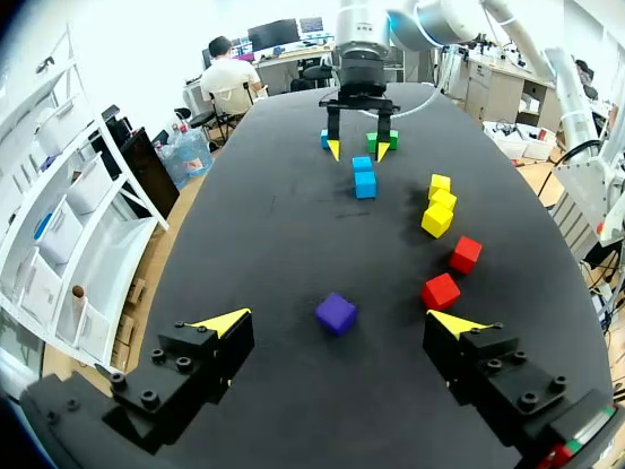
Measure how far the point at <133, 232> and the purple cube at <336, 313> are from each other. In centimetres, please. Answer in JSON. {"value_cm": 181.8}
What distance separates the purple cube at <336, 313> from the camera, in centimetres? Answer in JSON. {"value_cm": 22.8}
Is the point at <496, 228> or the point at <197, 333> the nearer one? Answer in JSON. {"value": "point at <197, 333>"}
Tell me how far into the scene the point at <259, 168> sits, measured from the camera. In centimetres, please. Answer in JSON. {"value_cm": 47.4}
